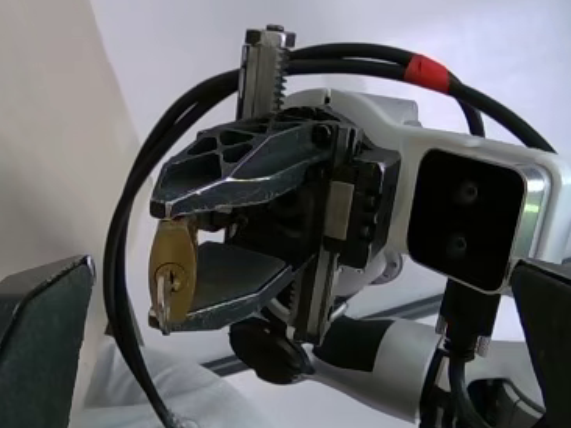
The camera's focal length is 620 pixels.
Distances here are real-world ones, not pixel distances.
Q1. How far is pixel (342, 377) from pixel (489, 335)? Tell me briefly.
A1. The 3D distance between pixel (342, 377) and pixel (489, 335) comes to 200 millimetres.

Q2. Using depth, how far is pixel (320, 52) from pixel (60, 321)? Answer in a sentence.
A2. The actual distance between pixel (320, 52) and pixel (60, 321) is close to 144 millimetres.

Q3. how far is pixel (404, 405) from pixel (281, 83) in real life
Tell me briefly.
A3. The estimated distance from pixel (404, 405) to pixel (281, 83) is 243 millimetres.

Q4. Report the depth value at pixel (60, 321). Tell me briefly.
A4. Pixel (60, 321) has a depth from the camera of 85 millimetres.

